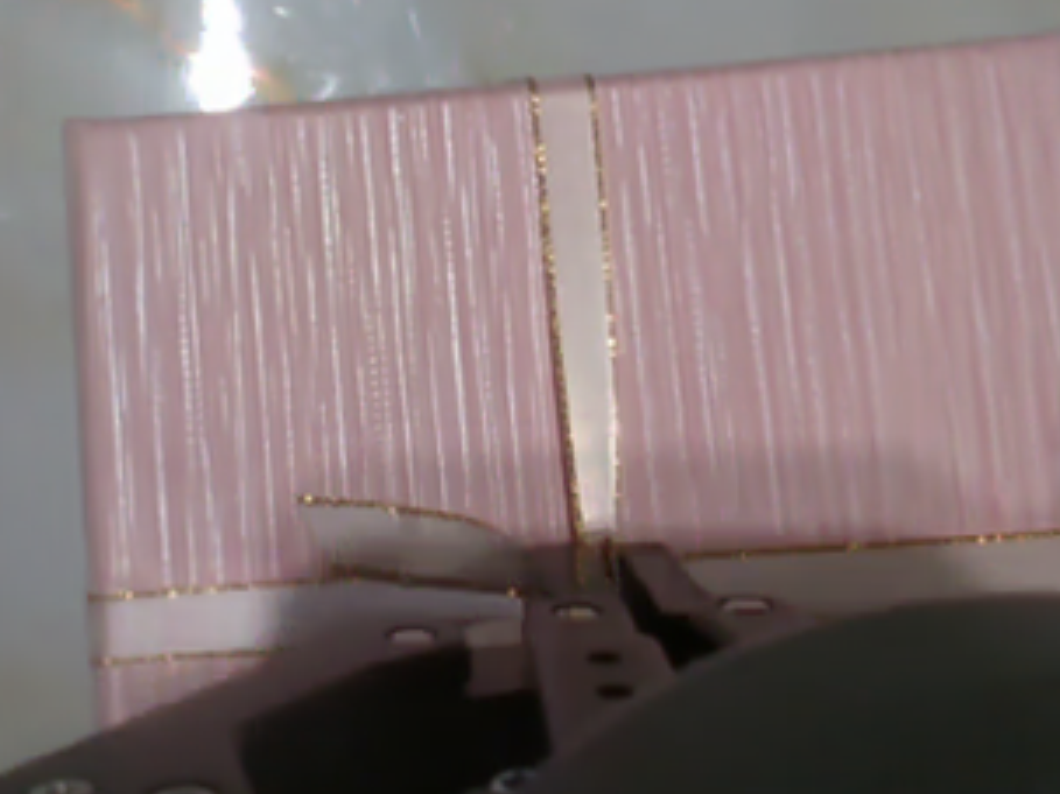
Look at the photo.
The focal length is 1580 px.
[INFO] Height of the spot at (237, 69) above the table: 0.0 centimeters
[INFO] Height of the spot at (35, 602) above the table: 0.0 centimeters
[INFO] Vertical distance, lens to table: 34.1 centimeters
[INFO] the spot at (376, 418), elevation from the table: 16.8 centimeters
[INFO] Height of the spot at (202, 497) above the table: 16.7 centimeters
